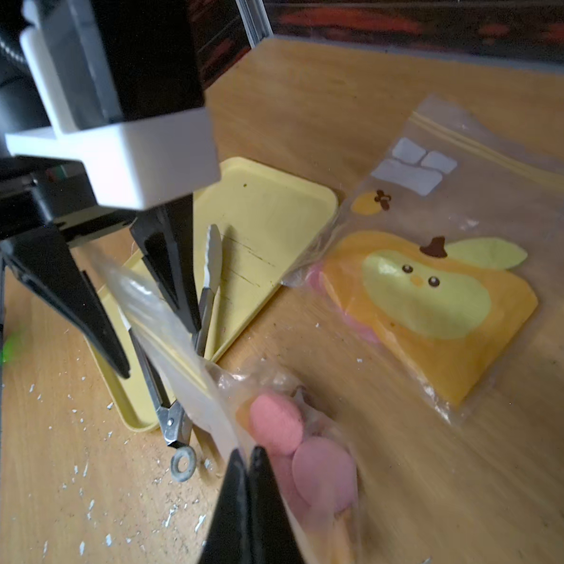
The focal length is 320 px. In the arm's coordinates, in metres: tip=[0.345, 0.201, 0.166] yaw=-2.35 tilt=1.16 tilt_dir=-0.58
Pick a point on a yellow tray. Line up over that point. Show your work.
Yellow tray: pixel (272, 207)
Going straight down, the gripper lands at: (331, 505)
Gap right in the image ≈ -0.030 m
Gap up in the image ≈ 0.282 m
Image right, in the arm's axes = (cos(yaw), sin(yaw)) = (cos(-2.35), sin(-2.35)) = (-0.703, -0.711)
Image up, in the arm's axes = (-sin(yaw), cos(yaw)) = (0.711, -0.703)
Move = gap right × image right + gap up × image up = -0.030 × (-0.703, -0.711) + 0.282 × (0.711, -0.703) = (0.222, -0.177) m
Target = tip + move = (0.345, 0.201) + (0.222, -0.177) = (0.567, 0.024) m
Length of the move = √(0.222² + (-0.177)²) = 0.284 m
Lined up already (within 0.02 m)? 0.284 ≥ 0.02, so no
